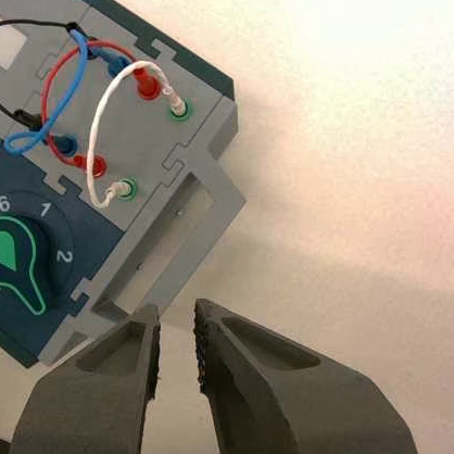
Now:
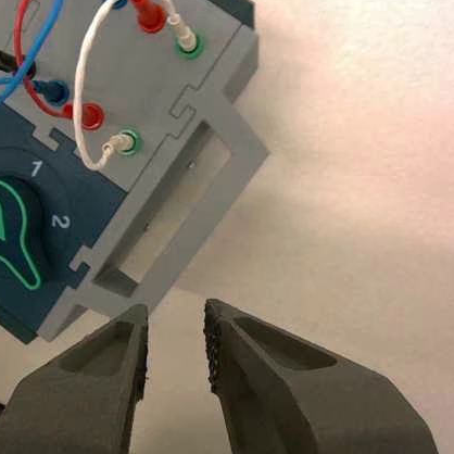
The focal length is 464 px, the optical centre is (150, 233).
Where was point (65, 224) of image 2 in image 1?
[69, 258]
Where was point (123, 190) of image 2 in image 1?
[120, 230]
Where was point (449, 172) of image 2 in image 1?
[403, 223]
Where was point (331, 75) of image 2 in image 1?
[301, 138]
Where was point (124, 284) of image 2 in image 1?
[118, 314]
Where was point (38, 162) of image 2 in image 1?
[47, 204]
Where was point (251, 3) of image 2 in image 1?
[231, 79]
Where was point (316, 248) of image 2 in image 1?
[290, 288]
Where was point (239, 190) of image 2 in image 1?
[221, 231]
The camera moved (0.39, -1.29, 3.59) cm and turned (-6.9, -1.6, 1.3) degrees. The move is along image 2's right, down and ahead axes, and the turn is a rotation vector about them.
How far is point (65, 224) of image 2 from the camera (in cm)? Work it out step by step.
Match in image 1: (69, 258)
Lens distortion: small
Without the rotation = (69, 258) rotated by (6.9, 1.6, -1.3) degrees = (82, 204)
Shift in y = 204 - 224 = -20 px
Pixels from centre = 204 - 233 = -29 px
Depth = (focal length × move down - pixels from centre × move ahead) / shift = (464 × (-1.29) - (-29) × 3.59) / (-20) = (-598.56 - (-104.11)) / (-20) = -494.45 / (-20) = 24.7 cm
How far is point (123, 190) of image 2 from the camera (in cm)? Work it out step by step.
Match in image 1: (120, 230)
Lens distortion: small
Without the rotation = (120, 230) rotated by (6.9, 1.6, -1.3) degrees = (132, 174)
Shift in y = 174 - 190 = -16 px
Pixels from centre = 174 - 233 = -59 px
Depth = (focal length × move down - pixels from centre × move ahead) / shift = (464 × (-1.29) - (-59) × 3.59) / (-16) = (-598.56 - (-211.81)) / (-16) = -386.75 / (-16) = 24.2 cm
